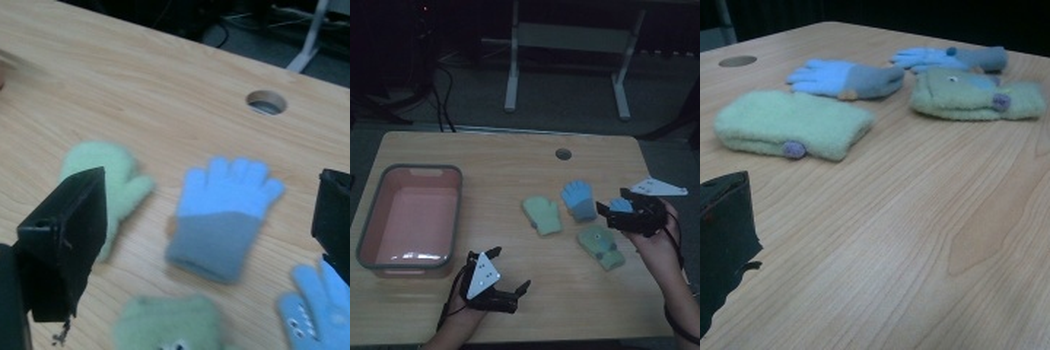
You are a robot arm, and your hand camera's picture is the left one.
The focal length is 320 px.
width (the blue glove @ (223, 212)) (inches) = 3
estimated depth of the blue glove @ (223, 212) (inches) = 10
